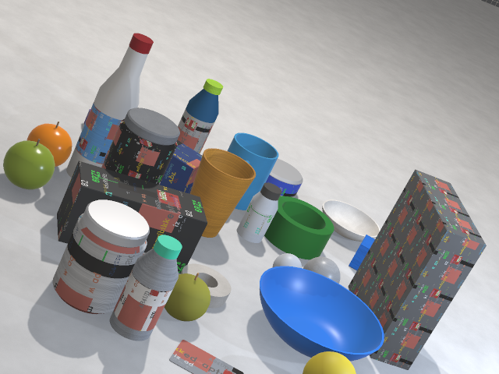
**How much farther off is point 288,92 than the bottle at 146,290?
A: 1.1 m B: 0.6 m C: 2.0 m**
A

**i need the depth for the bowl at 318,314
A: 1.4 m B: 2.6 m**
A

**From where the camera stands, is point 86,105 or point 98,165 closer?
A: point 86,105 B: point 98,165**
B

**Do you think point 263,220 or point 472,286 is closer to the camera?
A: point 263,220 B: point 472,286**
A

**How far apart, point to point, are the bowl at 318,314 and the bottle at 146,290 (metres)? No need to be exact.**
0.3 m

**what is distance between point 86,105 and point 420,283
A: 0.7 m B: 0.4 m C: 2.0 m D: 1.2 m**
A

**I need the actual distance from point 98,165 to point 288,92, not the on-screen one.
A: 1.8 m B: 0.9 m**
B

